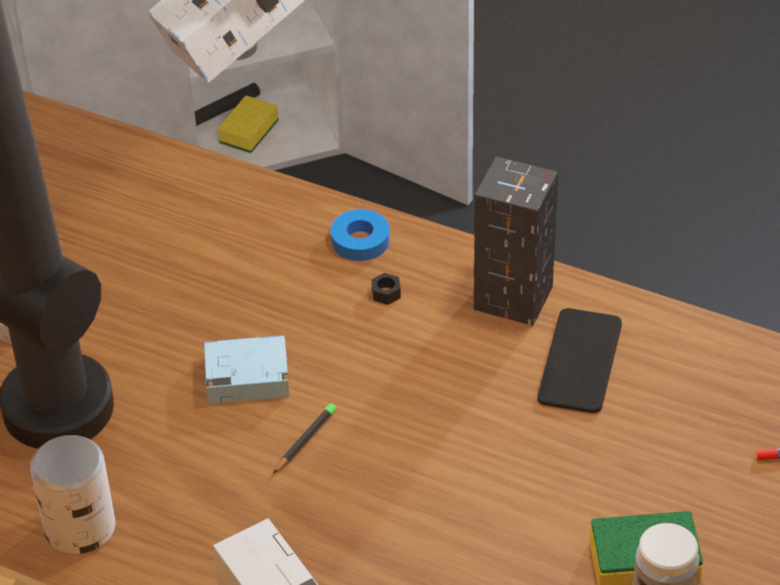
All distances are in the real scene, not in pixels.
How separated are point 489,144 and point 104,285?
51.74 inches

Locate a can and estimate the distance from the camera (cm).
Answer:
[73, 494], 210.9 cm

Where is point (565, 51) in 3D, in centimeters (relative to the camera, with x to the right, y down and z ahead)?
(31.8, -43.7, 382.5)

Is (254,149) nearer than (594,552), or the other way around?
(594,552)

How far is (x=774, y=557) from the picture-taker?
2158 mm

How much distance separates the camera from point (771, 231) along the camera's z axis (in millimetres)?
3477

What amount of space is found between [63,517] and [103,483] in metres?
0.05

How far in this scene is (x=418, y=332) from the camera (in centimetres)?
239.6

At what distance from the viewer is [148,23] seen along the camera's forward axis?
3294mm

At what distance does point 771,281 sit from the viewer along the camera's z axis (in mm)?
3395

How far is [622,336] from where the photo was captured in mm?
2384

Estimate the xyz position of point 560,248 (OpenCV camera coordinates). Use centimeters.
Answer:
(27.9, -7.3, 346.1)

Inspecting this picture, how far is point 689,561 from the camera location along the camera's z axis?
78.53 inches

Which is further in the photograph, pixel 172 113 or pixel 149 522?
pixel 172 113

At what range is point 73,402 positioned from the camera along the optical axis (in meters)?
2.27

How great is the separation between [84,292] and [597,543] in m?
0.58

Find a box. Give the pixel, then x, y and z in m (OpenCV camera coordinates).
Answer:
(514, 240), at (0.137, -0.058, 2.316)

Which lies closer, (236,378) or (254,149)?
(236,378)

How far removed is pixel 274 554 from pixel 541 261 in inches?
19.16
